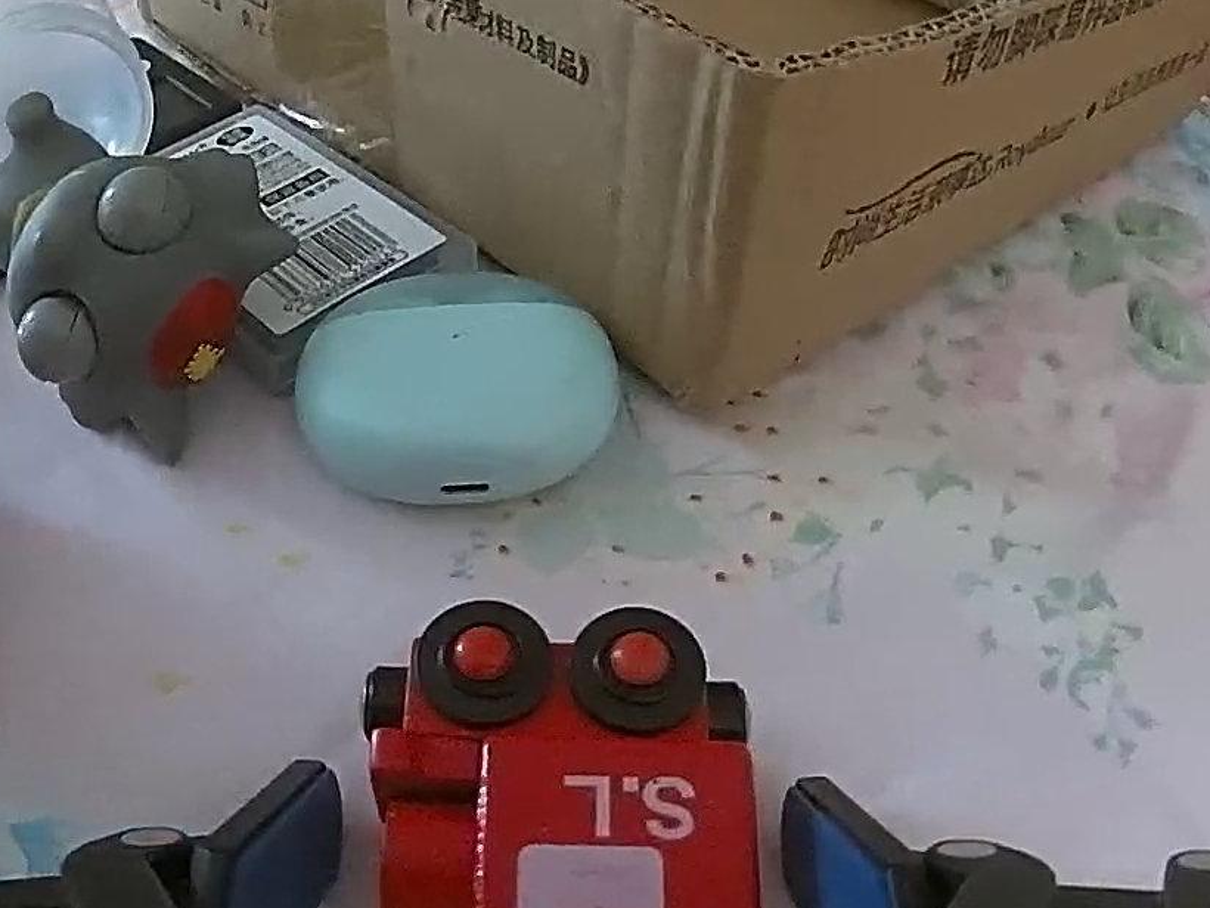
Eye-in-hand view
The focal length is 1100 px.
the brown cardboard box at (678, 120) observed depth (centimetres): 16.4
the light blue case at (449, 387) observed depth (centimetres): 18.8
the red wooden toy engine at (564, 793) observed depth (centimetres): 12.4
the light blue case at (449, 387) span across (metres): 0.058
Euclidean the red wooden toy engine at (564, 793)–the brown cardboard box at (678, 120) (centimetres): 10.4
